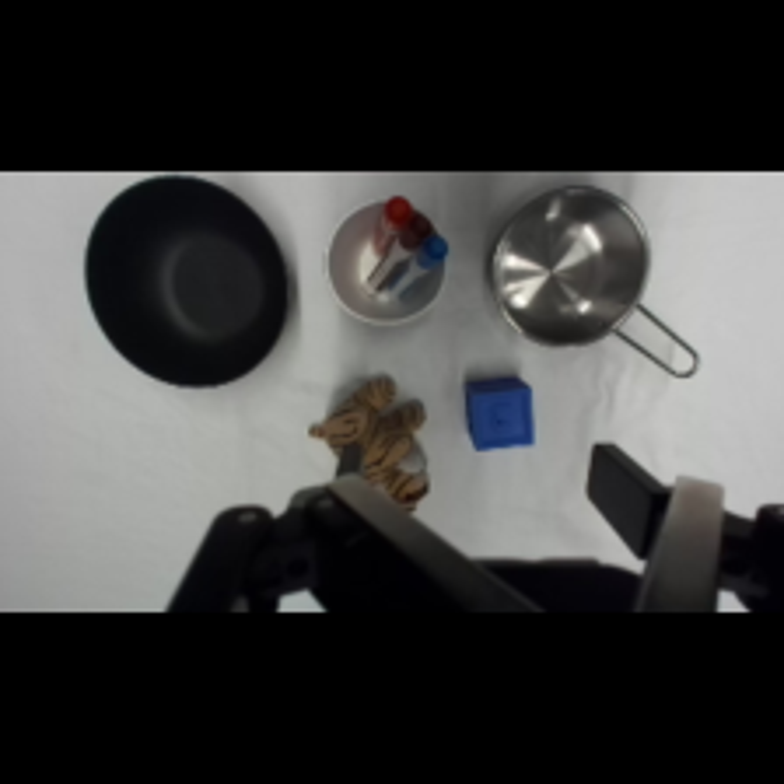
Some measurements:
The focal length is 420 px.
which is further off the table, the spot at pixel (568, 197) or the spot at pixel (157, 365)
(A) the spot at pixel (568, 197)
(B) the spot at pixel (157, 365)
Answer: B
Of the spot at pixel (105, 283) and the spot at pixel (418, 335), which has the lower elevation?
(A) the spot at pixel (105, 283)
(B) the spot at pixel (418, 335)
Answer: B
